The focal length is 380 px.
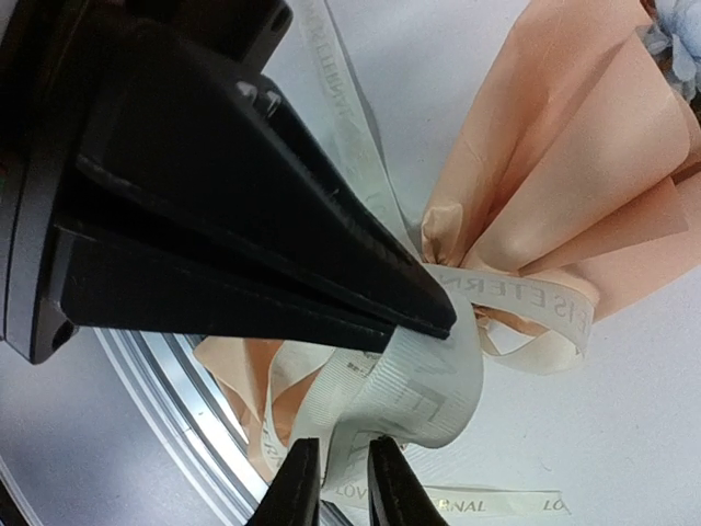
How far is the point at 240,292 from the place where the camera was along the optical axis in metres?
0.062

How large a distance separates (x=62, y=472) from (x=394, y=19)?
0.571 meters

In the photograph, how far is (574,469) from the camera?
207 mm

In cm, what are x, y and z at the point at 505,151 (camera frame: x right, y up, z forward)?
(7.4, 5.1, 15.6)

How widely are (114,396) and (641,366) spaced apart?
41.8cm

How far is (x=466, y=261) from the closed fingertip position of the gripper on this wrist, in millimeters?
101

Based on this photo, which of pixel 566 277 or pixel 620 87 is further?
pixel 566 277

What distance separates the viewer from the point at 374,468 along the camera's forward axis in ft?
0.258

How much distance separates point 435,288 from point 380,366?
0.022 metres

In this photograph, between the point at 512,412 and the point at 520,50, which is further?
the point at 512,412

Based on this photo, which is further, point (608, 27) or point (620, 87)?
point (608, 27)

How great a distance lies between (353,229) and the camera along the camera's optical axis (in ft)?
0.213

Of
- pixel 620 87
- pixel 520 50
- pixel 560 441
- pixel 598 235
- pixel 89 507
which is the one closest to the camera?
pixel 620 87

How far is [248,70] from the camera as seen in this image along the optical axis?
75 millimetres

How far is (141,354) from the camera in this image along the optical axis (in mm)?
269

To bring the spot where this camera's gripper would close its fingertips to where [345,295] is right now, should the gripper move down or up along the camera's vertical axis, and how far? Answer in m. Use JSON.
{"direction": "up", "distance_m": 0.045}

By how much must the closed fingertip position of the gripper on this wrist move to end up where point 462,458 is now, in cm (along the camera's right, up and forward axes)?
(8.0, -8.2, 13.2)

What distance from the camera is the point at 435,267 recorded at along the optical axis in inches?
6.26

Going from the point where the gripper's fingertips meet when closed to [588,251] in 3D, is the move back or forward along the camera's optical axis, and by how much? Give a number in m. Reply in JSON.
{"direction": "forward", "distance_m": 0.028}

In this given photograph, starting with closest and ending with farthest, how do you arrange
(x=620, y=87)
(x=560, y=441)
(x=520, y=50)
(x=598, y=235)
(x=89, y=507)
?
(x=620, y=87) → (x=598, y=235) → (x=520, y=50) → (x=560, y=441) → (x=89, y=507)

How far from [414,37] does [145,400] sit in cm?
34.3

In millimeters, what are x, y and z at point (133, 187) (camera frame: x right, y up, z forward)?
(-28, 10, 45)

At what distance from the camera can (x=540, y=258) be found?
138mm

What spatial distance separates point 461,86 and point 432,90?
19 mm

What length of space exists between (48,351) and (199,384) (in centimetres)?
21.1

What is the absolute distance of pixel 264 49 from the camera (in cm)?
8.9

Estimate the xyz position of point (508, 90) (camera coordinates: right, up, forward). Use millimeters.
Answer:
(76, 79, 149)
